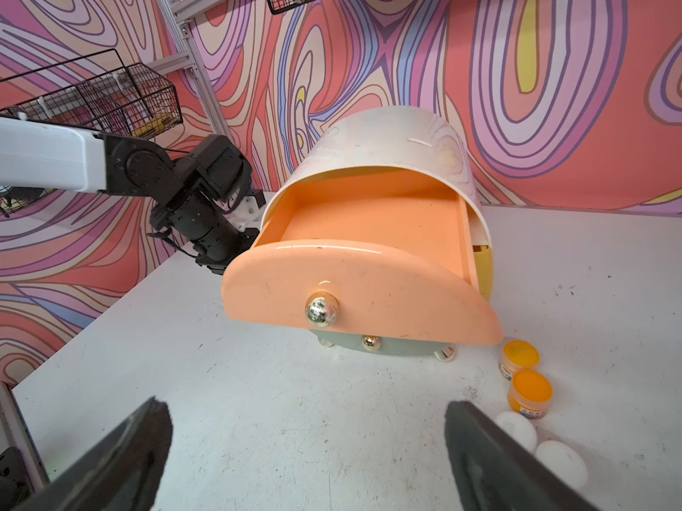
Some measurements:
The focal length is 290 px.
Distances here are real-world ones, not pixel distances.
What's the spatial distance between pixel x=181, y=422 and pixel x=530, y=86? 71.4 cm
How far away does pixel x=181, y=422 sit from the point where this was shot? 37.5 cm
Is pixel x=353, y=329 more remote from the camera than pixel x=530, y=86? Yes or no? no
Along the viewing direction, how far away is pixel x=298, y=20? 59.6 cm
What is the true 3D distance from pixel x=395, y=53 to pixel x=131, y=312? 73.3 cm
